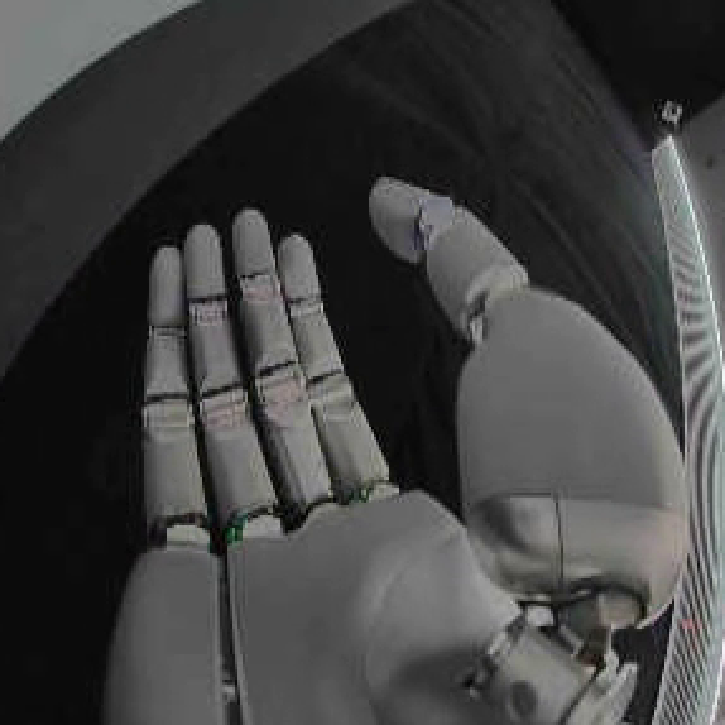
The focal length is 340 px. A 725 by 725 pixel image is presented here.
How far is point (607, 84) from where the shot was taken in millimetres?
1747

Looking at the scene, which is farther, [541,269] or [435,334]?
[541,269]

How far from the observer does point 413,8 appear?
0.899 meters

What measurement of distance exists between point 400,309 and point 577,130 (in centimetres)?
136.4

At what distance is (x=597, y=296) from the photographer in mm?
1049

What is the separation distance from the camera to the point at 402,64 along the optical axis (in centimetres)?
82.2

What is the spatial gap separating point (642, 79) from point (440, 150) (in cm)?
235.9

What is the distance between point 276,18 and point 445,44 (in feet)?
3.480

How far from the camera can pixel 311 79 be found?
26.88 inches

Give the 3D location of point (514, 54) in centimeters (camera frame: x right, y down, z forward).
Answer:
(65.2, -107.3, 114.0)

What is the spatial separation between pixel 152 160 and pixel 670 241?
2.657m

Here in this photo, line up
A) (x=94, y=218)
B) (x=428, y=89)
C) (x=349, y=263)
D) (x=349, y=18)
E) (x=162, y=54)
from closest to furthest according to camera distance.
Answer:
(x=162, y=54) < (x=94, y=218) < (x=349, y=18) < (x=349, y=263) < (x=428, y=89)

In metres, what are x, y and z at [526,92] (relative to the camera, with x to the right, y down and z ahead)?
(0.665, -0.877, 1.105)

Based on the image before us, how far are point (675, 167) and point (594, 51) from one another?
955mm

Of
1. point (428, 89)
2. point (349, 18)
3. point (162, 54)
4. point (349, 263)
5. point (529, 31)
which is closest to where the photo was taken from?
point (162, 54)

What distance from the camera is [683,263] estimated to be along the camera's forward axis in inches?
58.77

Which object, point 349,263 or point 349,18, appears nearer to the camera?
point 349,18

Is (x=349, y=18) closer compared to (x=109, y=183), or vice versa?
(x=109, y=183)

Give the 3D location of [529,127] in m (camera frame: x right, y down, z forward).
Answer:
(0.621, -0.698, 1.051)

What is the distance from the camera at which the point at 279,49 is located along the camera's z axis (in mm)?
227

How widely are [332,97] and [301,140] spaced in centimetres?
14.4

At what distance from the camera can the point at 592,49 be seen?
1.717m

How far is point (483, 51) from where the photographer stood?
40.57 inches
